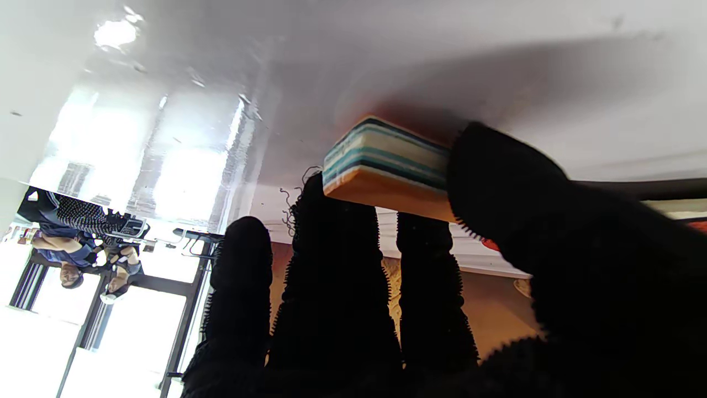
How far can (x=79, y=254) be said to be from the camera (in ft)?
9.656

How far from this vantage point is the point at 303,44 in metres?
0.062

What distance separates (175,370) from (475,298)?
3404 millimetres

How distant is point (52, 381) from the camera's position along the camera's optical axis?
109.90 inches

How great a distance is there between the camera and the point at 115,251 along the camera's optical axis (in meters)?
3.205

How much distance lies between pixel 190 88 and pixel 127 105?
34mm

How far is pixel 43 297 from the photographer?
10.075ft

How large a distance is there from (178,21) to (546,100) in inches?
3.18

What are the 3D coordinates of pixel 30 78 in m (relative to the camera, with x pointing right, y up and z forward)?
(-0.103, 0.038, 0.094)

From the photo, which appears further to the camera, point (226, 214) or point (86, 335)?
point (86, 335)

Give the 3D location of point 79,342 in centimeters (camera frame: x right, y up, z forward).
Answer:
(-270.6, -143.3, 295.4)

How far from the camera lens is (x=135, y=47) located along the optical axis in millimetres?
72

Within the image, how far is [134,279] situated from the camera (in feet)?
10.535

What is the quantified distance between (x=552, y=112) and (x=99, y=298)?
418.5 cm

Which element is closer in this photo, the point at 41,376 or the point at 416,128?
the point at 416,128

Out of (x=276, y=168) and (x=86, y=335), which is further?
(x=86, y=335)

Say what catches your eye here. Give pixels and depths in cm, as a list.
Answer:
- handle (386, 166): 7.9 cm

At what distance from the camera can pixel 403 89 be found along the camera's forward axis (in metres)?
0.071
